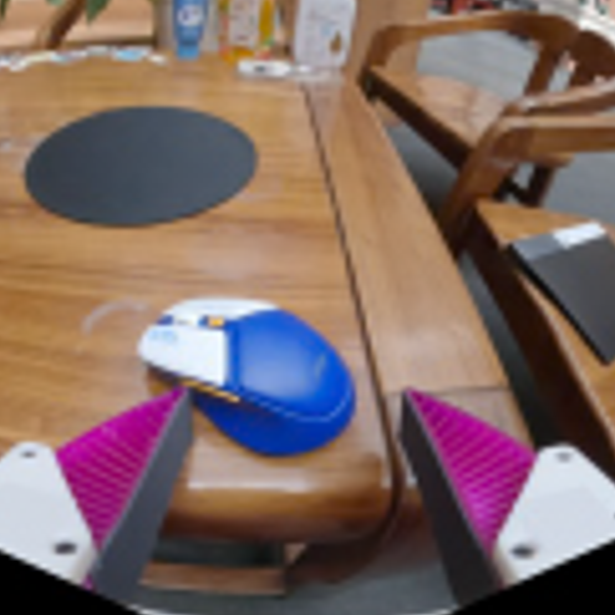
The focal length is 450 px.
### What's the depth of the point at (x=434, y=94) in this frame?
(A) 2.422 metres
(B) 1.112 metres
B

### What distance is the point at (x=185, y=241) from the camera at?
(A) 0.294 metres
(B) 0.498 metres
A

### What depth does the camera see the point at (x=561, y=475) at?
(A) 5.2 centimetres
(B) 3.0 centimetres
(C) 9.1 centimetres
C

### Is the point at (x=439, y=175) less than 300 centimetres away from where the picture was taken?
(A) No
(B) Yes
B

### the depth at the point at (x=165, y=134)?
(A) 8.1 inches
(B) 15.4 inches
B

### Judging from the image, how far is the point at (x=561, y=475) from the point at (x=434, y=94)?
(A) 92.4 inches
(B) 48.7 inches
B

